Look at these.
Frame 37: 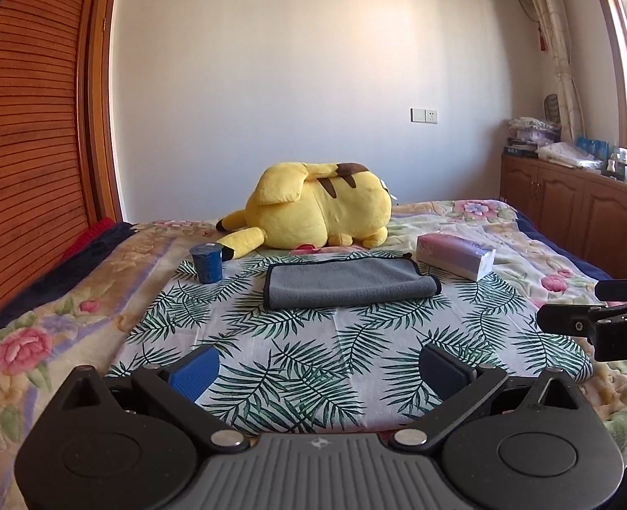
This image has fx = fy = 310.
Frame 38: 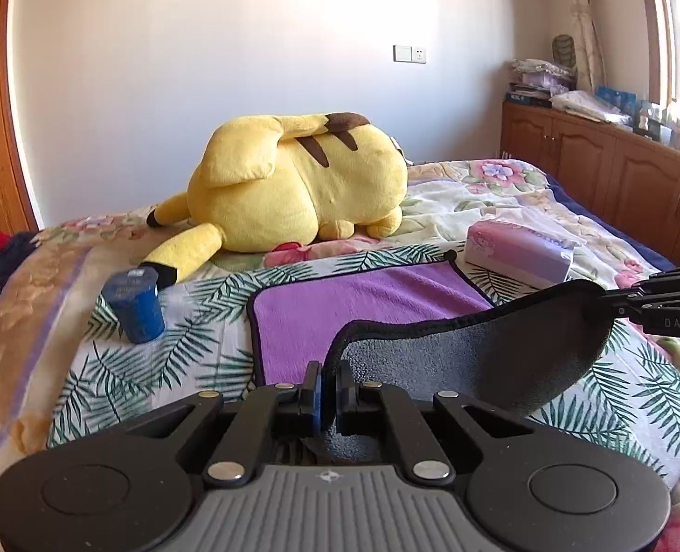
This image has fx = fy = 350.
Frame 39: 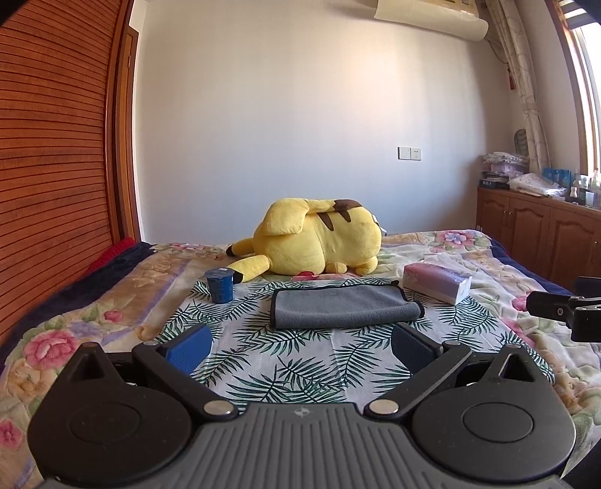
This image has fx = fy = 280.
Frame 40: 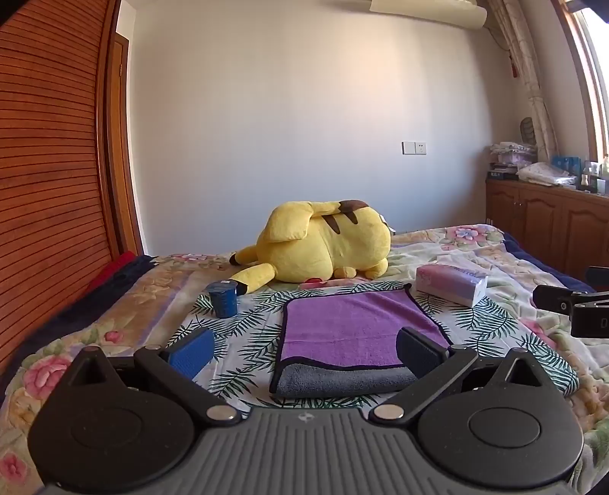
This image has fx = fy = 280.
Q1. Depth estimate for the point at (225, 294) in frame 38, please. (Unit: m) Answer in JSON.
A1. {"value_m": 0.423}

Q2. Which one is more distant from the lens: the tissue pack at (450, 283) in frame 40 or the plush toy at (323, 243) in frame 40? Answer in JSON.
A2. {"value": "plush toy"}

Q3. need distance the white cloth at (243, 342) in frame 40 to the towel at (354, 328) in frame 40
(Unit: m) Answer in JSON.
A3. {"value_m": 0.200}

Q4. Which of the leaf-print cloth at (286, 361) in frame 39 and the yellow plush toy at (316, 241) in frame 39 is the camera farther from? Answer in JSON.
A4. {"value": "yellow plush toy"}

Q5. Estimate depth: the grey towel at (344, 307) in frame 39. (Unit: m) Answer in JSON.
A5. {"value_m": 0.558}

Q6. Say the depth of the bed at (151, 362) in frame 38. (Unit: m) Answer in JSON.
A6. {"value_m": 0.312}

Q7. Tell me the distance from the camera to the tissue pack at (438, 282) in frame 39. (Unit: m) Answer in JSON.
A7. {"value_m": 0.580}

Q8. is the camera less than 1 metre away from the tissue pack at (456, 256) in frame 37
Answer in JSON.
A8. {"value": true}

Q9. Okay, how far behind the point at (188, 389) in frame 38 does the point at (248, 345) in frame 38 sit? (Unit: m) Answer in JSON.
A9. {"value_m": 0.056}

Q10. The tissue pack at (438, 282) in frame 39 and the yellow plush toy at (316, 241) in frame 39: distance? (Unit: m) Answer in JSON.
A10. {"value_m": 0.363}

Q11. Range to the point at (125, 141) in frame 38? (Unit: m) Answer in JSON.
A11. {"value_m": 1.250}

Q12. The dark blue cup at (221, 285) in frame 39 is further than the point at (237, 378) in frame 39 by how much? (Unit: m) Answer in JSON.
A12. {"value_m": 0.229}

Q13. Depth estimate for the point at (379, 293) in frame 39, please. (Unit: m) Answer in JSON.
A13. {"value_m": 0.595}

